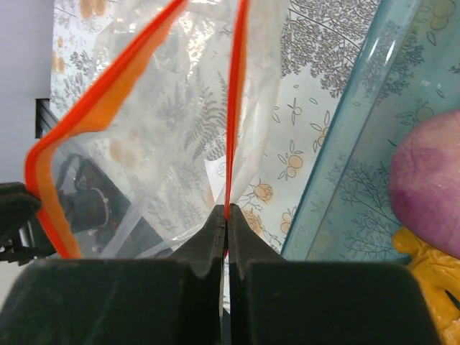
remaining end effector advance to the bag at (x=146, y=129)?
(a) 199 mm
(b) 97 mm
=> (a)
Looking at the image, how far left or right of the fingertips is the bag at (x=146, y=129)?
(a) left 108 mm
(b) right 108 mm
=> (a)
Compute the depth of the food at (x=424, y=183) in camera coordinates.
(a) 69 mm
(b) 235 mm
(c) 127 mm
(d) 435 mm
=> (c)
